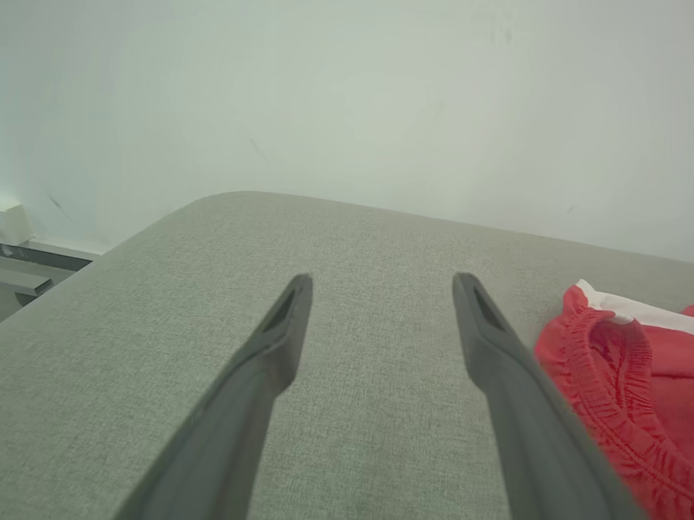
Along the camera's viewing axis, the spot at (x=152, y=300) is 29.2 cm out.
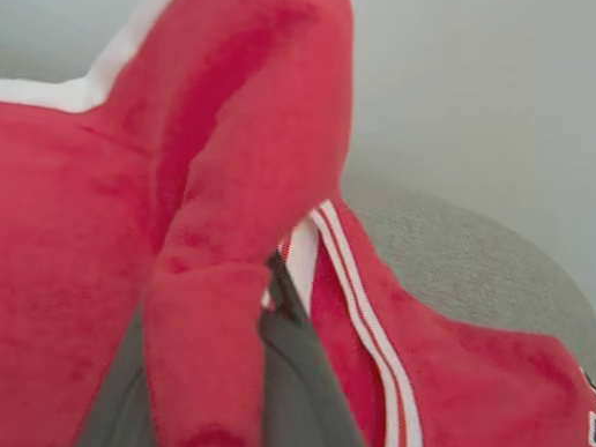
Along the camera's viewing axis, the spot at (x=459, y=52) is 38.8 cm out.
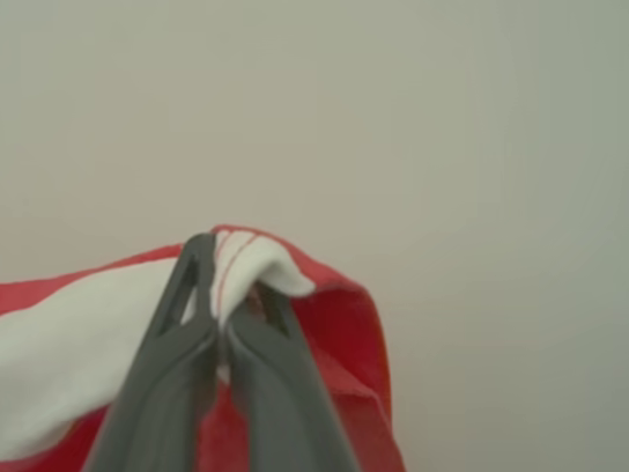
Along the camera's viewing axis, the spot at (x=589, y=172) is 24.7 cm out.
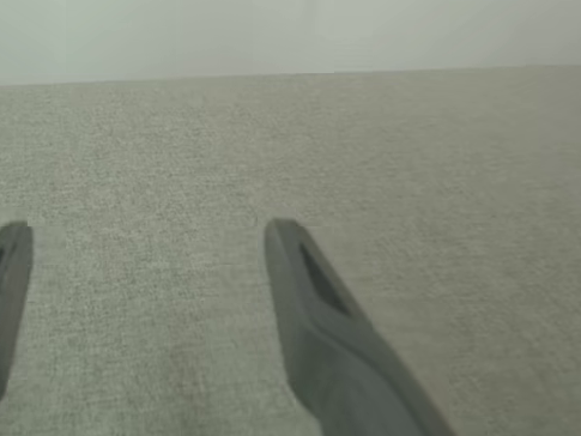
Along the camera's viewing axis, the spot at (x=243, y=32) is 52.4 cm out.
